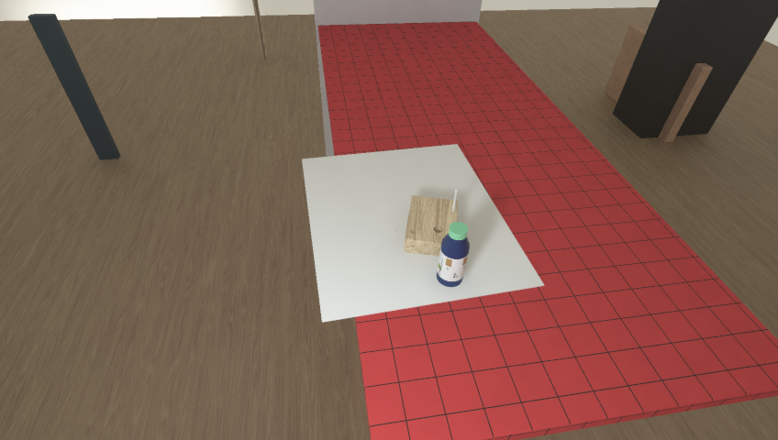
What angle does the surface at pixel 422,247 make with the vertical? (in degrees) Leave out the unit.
0

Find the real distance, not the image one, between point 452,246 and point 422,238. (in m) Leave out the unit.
0.105

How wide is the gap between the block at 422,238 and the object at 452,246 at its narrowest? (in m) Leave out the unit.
0.023

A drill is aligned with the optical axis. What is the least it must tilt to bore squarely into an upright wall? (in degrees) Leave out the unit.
42

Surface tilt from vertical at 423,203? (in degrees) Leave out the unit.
90

